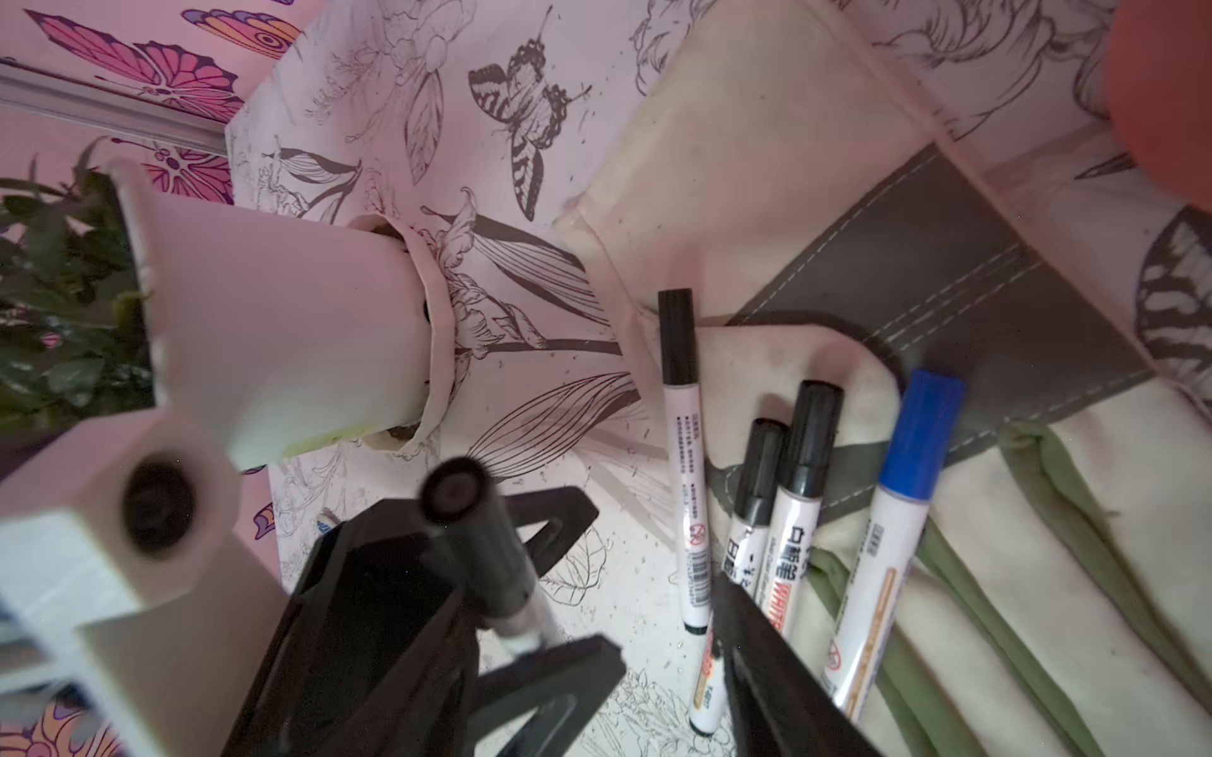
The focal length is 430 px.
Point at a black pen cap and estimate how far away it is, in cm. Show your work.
Pixel: (818, 400)
Endpoints: (798, 495), (823, 381)
Size in the image = sqrt((823 - 798)^2 + (495 - 381)^2) = 117 px
Physical size: about 3.6 cm
Distance = focal length * physical size / size in the image = 430 * 3.6 / 117 = 13.2 cm
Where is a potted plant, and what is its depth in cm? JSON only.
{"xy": [246, 316], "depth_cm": 19.5}
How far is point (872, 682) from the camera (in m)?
0.136
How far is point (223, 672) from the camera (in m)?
0.110
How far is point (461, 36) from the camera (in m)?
0.254
